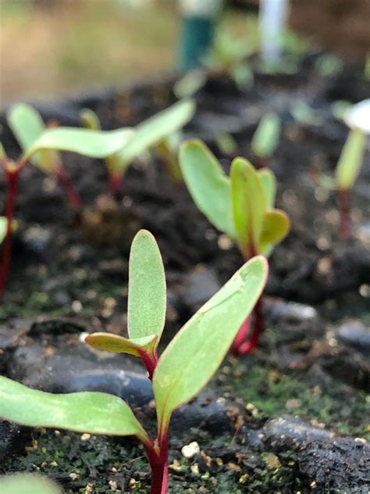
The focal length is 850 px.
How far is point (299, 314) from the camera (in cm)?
19.5
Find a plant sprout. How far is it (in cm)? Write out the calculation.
Location: (236, 212)
Endpoints: (200, 141), (254, 346)
Size in the image = sqrt((254 - 200)**2 + (346 - 141)**2) = 212 px
Actual size ~ 4.4 cm
Distance from the camera = focal length * actual size / size in the image = 850 * 4.4 / 212 = 17.6 cm
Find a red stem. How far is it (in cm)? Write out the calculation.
Location: (344, 212)
Endpoints: (343, 188), (345, 238)
Size in the image = sqrt((345 - 343)**2 + (238 - 188)**2) = 50 px
Actual size ~ 1.4 cm
Distance from the camera = focal length * actual size / size in the image = 850 * 1.4 / 50 = 23.8 cm
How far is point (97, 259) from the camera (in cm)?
21.1
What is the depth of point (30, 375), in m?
0.158
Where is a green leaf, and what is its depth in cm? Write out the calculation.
Location: (206, 340)
Endpoints: (159, 432), (264, 259)
Size in the image = sqrt((264 - 159)**2 + (432 - 259)**2) = 202 px
Actual size ~ 3.1 cm
Distance from the camera = focal length * actual size / size in the image = 850 * 3.1 / 202 = 13.0 cm
